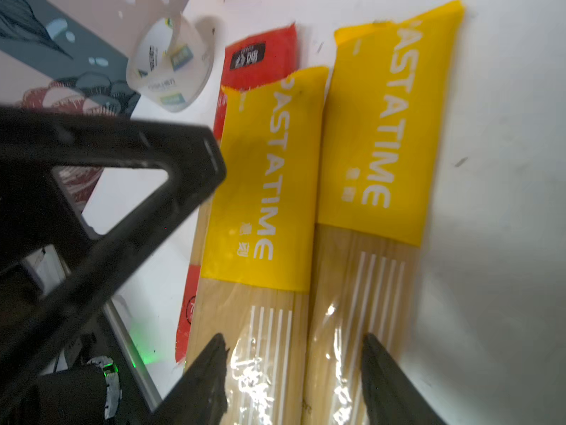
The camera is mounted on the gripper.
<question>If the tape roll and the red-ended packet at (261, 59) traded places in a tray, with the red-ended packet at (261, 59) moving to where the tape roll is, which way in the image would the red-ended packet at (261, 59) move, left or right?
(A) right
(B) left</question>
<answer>B</answer>
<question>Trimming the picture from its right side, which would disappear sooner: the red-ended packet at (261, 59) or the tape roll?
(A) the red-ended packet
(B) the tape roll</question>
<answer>A</answer>
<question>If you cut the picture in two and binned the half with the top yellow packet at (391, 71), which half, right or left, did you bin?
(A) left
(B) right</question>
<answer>B</answer>
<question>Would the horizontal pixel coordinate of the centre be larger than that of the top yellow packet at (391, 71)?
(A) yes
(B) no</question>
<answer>B</answer>
